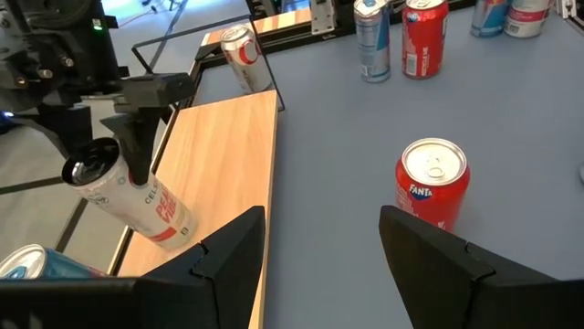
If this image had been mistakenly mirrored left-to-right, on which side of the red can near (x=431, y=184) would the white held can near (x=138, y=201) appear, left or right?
right
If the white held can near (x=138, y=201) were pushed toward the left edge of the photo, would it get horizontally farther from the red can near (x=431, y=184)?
yes
